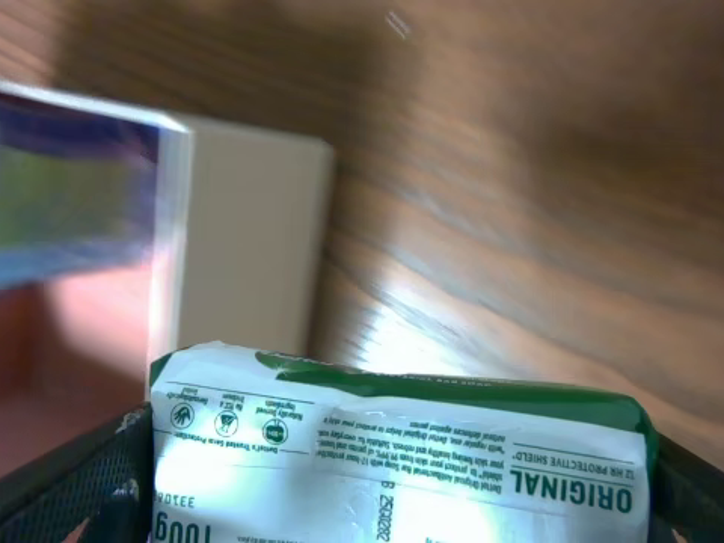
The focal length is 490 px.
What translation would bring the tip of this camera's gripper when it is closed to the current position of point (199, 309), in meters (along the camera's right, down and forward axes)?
(-0.056, -0.022, 0.068)

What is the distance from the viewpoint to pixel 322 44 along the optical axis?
0.211 metres

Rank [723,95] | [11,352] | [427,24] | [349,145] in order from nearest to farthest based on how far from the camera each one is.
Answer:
[723,95]
[427,24]
[349,145]
[11,352]

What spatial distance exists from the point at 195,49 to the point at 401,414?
0.223 metres

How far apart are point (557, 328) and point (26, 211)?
21.1 centimetres

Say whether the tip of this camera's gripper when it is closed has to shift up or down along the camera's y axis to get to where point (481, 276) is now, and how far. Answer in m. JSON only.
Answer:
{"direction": "up", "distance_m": 0.032}

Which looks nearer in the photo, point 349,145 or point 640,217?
point 640,217

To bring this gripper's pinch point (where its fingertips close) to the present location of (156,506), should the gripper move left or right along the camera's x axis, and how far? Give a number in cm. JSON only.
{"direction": "left", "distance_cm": 3.8}

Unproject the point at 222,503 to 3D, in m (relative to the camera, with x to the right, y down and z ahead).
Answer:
(-0.023, 0.038, 0.081)

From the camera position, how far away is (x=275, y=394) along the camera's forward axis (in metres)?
0.082

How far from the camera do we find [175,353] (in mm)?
90

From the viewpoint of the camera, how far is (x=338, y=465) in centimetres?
7.8

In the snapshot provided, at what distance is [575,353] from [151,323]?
0.220 m

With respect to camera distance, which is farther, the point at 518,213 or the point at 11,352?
the point at 11,352

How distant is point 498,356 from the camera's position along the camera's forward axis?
20.3cm

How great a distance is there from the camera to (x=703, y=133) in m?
0.162

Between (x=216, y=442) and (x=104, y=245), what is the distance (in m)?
0.183

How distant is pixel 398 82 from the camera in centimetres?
20.0

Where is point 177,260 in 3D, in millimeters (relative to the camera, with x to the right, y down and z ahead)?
(-55, -3, 148)

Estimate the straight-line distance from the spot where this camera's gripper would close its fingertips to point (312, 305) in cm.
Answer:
14.3

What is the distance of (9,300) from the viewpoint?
299mm

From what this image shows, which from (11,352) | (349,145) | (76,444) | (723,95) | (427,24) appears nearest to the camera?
(76,444)

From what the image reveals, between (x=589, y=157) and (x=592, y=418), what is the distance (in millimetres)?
131

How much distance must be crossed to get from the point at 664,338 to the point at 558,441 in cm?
13.3

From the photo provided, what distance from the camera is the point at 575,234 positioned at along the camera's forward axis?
0.184m

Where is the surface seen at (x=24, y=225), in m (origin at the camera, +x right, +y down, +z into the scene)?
(-0.130, -0.018, 0.191)

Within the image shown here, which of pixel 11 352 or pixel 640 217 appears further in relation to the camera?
pixel 11 352
